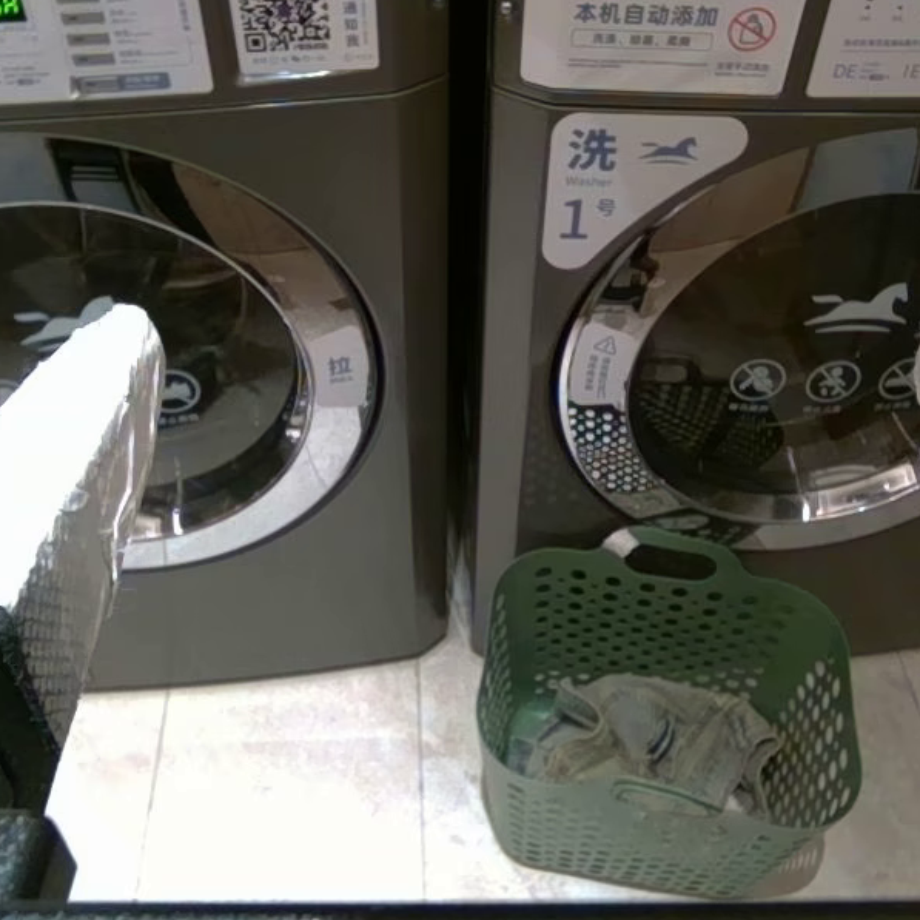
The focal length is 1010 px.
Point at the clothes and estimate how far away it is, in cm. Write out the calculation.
Pixel: (643, 738)
Edges: (547, 717), (761, 767)
Size in the image = √((761 - 547)² + (767 - 717)²) = 220 px
True size ≈ 26.1 cm
Depth = focal length × true size / size in the image = 1010 × 26.1 / 220 = 119.8 cm
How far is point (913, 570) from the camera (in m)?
1.198
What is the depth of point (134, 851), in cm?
118.4
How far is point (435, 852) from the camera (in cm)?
118.5
